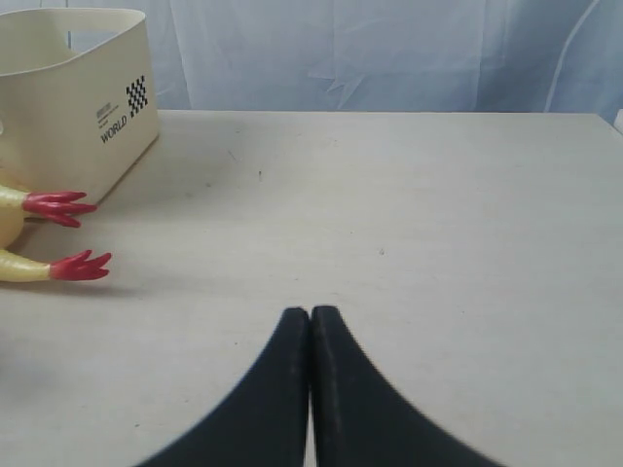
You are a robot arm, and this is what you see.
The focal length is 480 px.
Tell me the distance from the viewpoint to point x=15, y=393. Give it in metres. Its depth is about 0.303 metres.
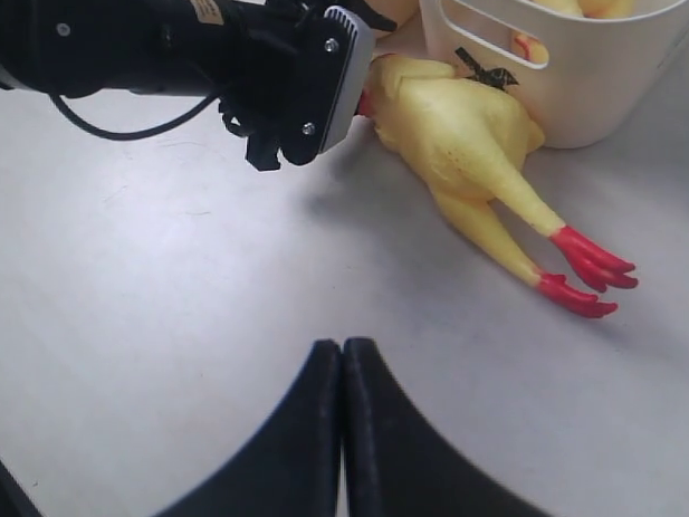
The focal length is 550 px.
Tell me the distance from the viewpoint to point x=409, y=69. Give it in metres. Its depth is about 0.362 metres.
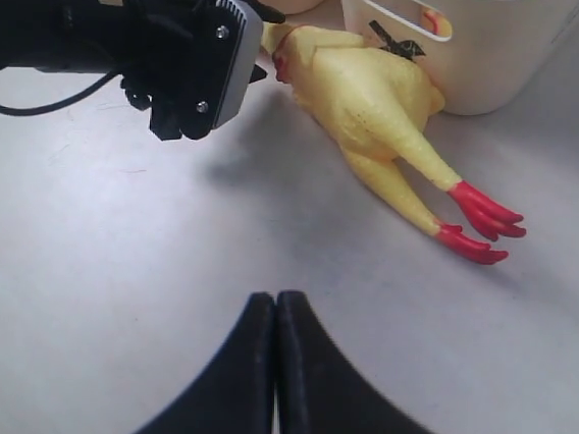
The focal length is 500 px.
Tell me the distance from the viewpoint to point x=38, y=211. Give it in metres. Its depth is about 0.449 metres.
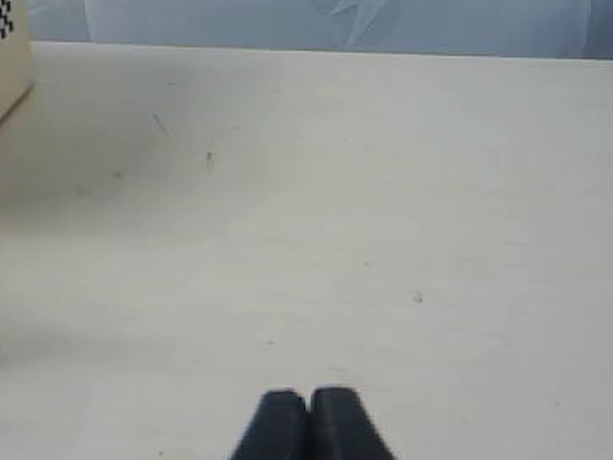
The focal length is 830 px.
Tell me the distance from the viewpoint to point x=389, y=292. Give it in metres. Its depth is about 0.415 metres.
